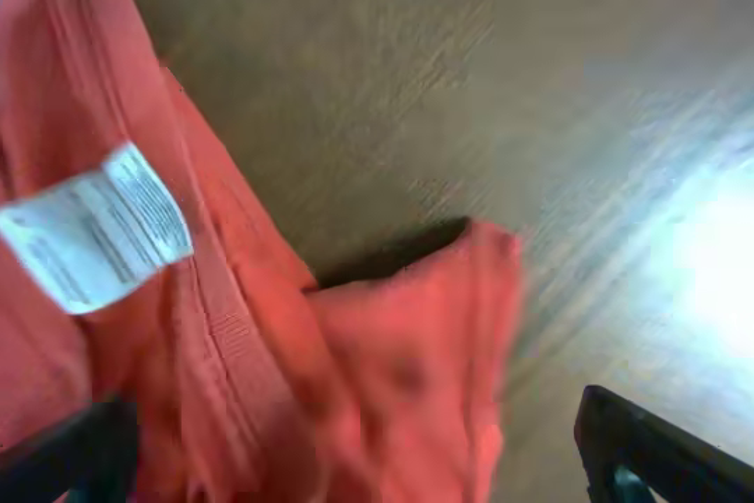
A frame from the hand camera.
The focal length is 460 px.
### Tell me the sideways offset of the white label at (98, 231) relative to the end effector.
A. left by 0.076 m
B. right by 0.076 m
A.

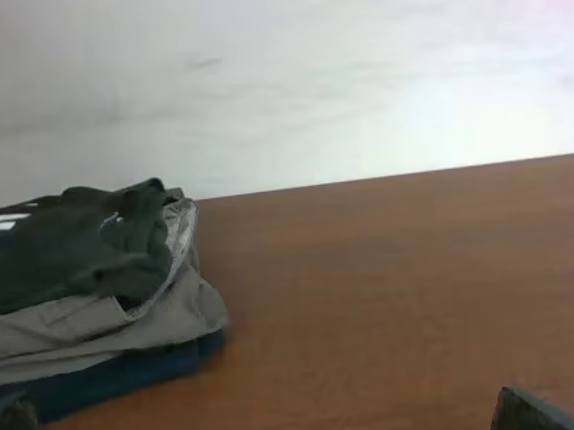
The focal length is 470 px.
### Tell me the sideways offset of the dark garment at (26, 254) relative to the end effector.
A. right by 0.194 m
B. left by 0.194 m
B.

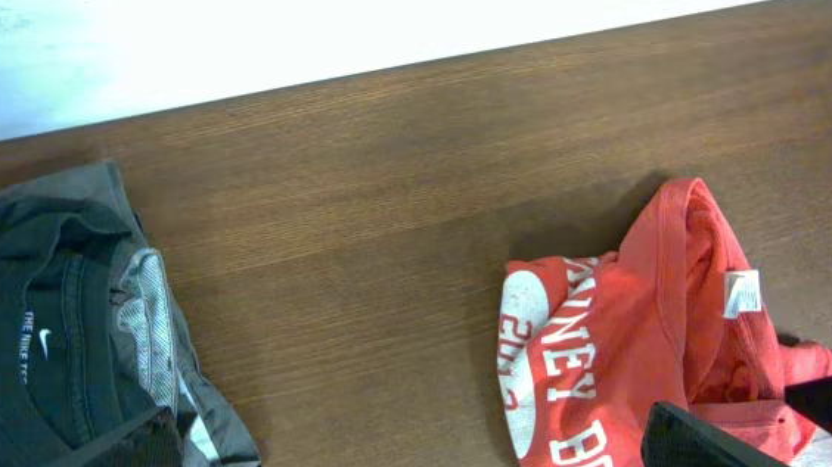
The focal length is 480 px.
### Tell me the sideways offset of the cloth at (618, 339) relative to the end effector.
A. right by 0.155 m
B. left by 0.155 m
A.

